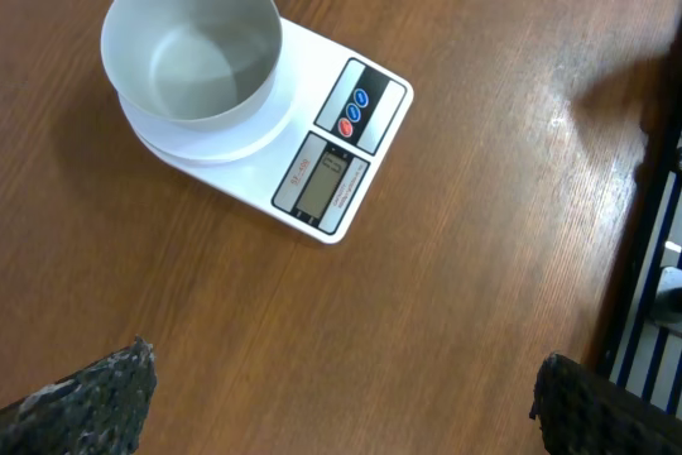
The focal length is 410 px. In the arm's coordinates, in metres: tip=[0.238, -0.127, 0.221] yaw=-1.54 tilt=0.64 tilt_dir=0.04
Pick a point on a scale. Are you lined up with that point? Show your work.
Scale: pixel (293, 159)
Going straight down, the gripper lands at: (351, 326)
Offset right in the image ≈ -0.047 m
Offset up in the image ≈ 0.129 m
Image right, in the arm's axes = (cos(yaw), sin(yaw)) = (cos(-1.54), sin(-1.54)) = (0.031, -1.000)
Image up, in the arm's axes = (-sin(yaw), cos(yaw)) = (1.000, 0.031)
Move = offset right × image right + offset up × image up = -0.047 × (0.031, -1.000) + 0.129 × (1.000, 0.031) = (0.128, 0.051) m
New position = tip + move = (0.238, -0.127) + (0.128, 0.051) = (0.366, -0.076) m
Length of the move = √(0.128² + 0.051²) = 0.138 m
Lined up (within 0.02 m)? 0.138 ≥ 0.02, so no
